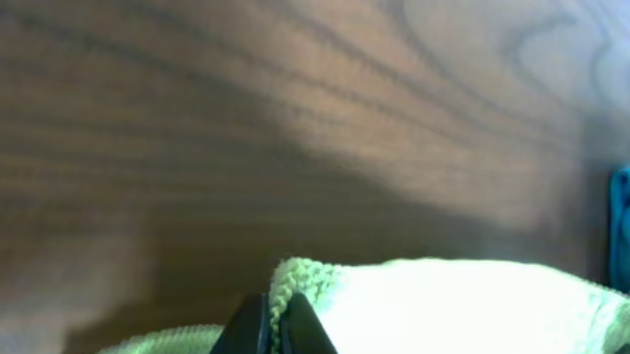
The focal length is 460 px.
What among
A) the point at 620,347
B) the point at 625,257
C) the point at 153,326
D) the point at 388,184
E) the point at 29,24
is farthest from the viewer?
the point at 625,257

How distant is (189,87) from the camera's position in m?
0.12

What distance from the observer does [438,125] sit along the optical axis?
0.21m

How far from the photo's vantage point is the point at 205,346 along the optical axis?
12.9 cm

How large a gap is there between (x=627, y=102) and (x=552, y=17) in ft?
0.58

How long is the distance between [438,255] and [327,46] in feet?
0.37

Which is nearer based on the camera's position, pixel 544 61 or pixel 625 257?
pixel 544 61

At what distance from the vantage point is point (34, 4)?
94mm

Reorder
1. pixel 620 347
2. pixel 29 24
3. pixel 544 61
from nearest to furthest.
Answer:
pixel 29 24
pixel 620 347
pixel 544 61

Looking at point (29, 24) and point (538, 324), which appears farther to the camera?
point (538, 324)

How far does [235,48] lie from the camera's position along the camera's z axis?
0.433 ft

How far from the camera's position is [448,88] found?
0.701 ft

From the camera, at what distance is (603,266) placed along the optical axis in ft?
1.29

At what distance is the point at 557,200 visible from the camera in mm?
316

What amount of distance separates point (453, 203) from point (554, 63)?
140 millimetres

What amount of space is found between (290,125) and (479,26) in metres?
0.13

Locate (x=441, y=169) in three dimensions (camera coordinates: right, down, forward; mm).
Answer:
(56, -4, 215)

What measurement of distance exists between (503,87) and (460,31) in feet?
0.17

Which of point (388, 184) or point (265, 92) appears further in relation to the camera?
point (388, 184)

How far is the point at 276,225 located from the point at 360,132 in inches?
1.96

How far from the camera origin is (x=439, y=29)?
0.21 m

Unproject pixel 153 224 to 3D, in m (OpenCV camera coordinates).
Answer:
(-0.043, 0.013, 0.119)

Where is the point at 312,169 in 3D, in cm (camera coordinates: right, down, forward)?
(-0.1, -0.3, 15.8)
